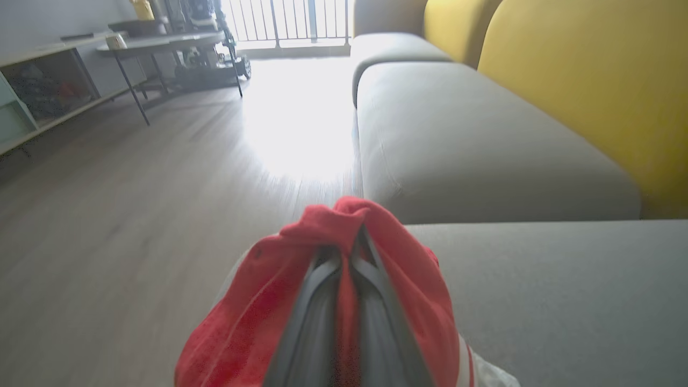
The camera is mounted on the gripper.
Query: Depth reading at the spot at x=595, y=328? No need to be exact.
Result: 251 mm
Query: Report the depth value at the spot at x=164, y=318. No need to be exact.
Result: 686 mm
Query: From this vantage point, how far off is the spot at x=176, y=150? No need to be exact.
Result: 1416 mm
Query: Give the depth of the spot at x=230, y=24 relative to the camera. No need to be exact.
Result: 3069 mm
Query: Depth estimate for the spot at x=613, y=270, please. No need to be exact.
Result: 304 mm
